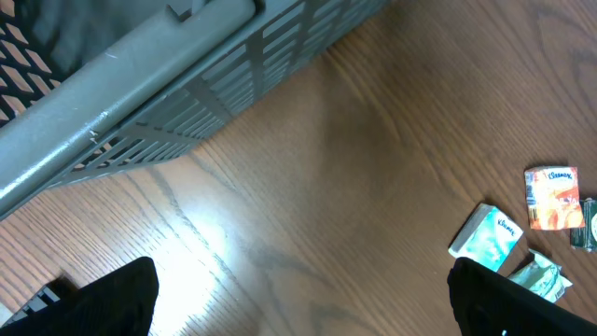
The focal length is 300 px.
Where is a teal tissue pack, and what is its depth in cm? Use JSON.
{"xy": [488, 237], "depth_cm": 34.4}
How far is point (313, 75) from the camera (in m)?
0.358
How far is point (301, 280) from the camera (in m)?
0.354
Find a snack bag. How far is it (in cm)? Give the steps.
Location: (552, 181)
Opposite edges: (551, 167), (557, 229)
Apparent size = √((557 - 551)² + (229 - 167)²) = 62 px
True size ≈ 7.4 cm
Depth = focal length × true size / apparent size = 300 × 7.4 / 62 = 35.8 cm
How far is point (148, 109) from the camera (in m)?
0.128
